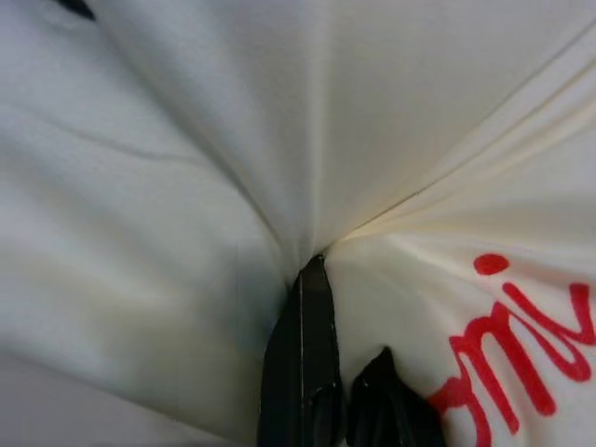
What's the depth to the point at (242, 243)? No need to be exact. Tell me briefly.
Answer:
The camera sees the point at (242, 243) at a depth of 88 mm.
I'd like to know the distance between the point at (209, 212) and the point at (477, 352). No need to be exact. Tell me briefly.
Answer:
The 3D distance between the point at (209, 212) and the point at (477, 352) comes to 62 mm.
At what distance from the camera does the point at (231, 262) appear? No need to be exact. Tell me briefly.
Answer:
Relative to the camera, the point at (231, 262) sits at a depth of 87 mm.
